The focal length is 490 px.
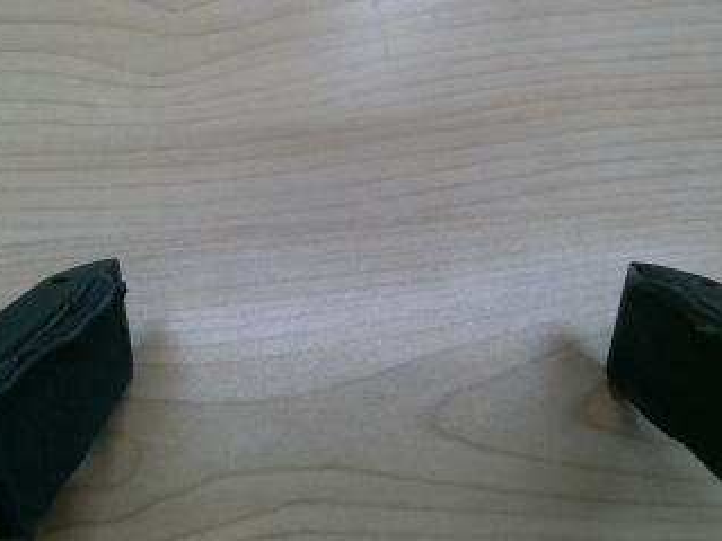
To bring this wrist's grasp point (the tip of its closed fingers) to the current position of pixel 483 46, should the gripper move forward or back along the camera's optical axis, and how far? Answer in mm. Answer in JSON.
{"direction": "forward", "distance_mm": 29}

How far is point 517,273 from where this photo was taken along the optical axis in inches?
4.45

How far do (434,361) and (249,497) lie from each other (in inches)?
1.77

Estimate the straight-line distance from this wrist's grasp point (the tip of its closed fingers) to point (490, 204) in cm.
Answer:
3.9

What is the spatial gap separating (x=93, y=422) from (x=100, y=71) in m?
0.102

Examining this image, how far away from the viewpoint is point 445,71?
0.448 ft

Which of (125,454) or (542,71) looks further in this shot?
(542,71)

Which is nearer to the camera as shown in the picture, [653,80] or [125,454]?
[125,454]

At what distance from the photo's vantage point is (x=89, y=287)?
0.071m

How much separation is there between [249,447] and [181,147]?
7.5 cm

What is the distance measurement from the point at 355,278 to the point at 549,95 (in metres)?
0.076

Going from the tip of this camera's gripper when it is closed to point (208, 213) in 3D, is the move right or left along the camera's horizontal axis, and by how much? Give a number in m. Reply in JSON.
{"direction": "left", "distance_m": 0.036}

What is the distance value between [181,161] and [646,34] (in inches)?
5.39

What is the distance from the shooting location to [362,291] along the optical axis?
4.25 inches

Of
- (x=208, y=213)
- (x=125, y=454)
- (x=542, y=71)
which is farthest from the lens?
(x=542, y=71)

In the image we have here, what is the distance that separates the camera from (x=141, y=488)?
88 millimetres

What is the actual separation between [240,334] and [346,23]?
9.6cm

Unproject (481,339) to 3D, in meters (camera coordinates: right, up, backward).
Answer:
(0.025, -0.015, -0.106)

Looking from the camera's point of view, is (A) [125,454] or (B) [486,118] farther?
(B) [486,118]

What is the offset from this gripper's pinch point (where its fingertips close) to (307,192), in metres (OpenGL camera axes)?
(-0.013, 0.025, -0.004)

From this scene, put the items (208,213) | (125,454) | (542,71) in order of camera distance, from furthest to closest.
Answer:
1. (542,71)
2. (208,213)
3. (125,454)

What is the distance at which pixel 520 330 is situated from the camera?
107mm

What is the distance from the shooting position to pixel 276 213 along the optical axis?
11.4cm

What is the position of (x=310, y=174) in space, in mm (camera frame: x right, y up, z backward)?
(-13, 24, -119)

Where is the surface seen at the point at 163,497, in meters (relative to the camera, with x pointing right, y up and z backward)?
(-0.037, -0.042, -0.087)

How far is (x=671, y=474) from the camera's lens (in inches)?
3.85

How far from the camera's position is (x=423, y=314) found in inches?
4.21
